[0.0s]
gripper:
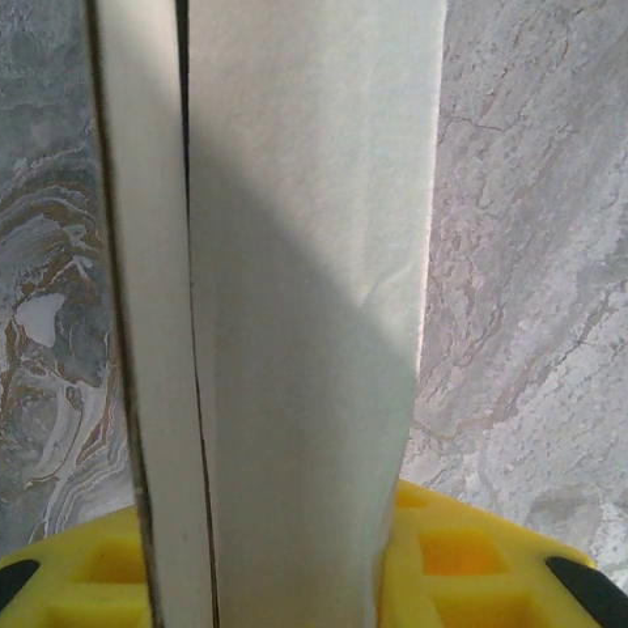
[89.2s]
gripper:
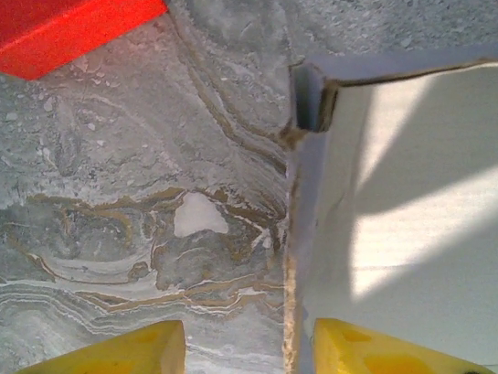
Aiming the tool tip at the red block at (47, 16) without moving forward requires 6.0 centimeters to the left and 7.6 centimeters up.
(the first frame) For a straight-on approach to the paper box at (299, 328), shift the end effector 0.1 centimeters to the right and 4.5 centimeters up.
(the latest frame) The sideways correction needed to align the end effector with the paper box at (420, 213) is 6.6 centimeters to the right.
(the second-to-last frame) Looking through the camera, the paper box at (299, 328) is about 5.9 centimeters away.
